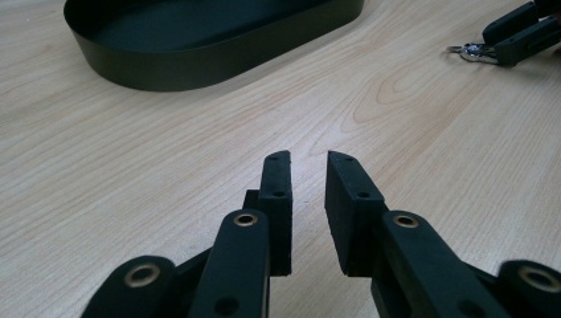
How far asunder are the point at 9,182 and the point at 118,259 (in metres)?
0.08

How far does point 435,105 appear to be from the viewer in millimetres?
213

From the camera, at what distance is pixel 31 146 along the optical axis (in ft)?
0.55

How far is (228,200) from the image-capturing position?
152 mm

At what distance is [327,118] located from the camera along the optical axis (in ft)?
0.65

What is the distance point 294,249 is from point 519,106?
0.21 meters

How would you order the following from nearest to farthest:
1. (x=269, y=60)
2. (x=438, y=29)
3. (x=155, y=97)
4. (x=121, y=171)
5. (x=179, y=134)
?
(x=121, y=171) → (x=179, y=134) → (x=155, y=97) → (x=269, y=60) → (x=438, y=29)

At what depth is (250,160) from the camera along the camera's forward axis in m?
0.17

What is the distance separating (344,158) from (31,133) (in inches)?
7.50

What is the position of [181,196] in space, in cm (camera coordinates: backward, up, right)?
(-15.2, -2.0, -5.2)

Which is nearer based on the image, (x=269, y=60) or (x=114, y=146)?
(x=114, y=146)

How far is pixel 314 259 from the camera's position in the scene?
0.14 meters

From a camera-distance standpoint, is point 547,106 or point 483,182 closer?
point 483,182

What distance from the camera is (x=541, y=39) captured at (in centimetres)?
22.5

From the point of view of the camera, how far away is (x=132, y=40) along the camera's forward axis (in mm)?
242

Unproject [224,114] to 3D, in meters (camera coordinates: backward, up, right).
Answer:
(-0.194, 0.030, -0.038)

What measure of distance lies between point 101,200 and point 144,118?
0.06 meters
